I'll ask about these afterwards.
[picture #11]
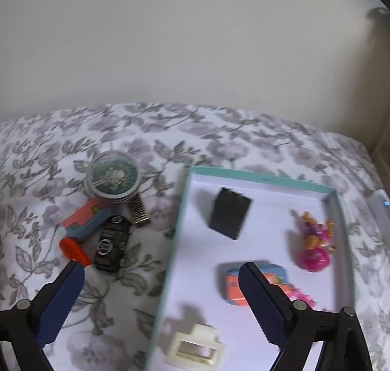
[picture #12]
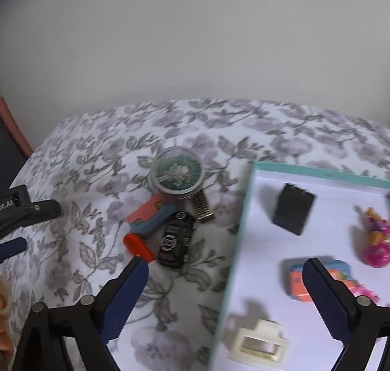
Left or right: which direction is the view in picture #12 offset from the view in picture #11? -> left
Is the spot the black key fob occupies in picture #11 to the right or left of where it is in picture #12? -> left
